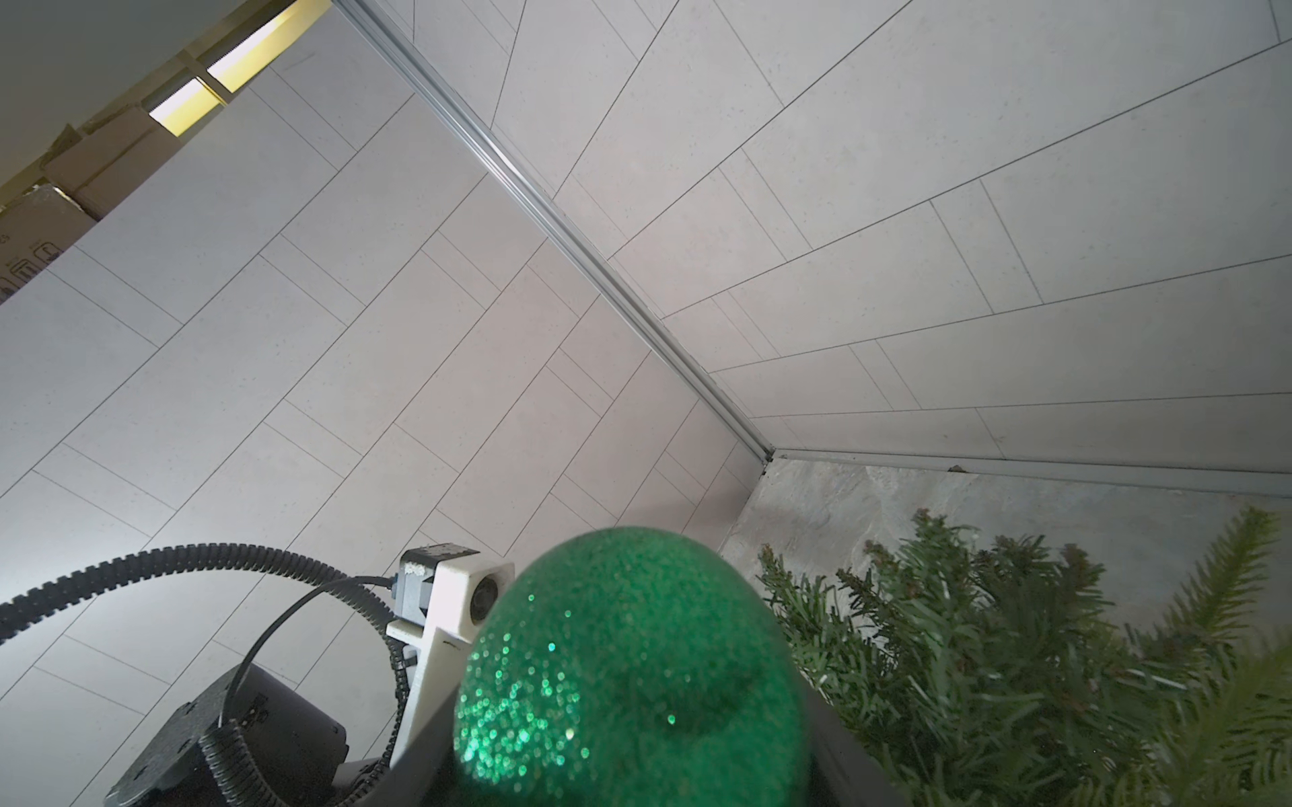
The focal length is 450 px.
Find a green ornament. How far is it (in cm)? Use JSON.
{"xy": [630, 696], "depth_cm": 6.3}
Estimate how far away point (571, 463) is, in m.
0.764
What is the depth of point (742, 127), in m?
0.433
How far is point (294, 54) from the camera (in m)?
0.609
